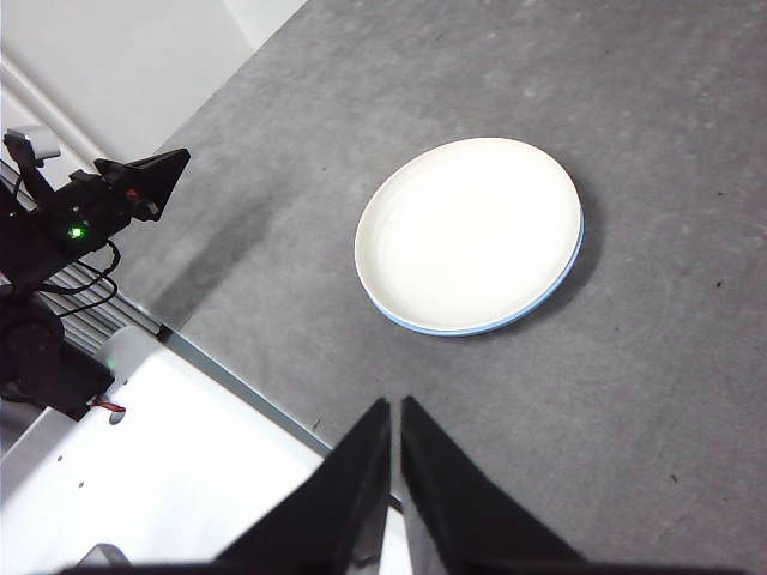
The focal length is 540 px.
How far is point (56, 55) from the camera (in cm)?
123.3
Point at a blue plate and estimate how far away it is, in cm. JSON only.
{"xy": [527, 310], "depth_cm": 41.1}
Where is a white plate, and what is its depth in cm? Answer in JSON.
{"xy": [471, 231], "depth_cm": 49.4}
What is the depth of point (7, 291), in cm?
46.1
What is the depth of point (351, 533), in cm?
7.4
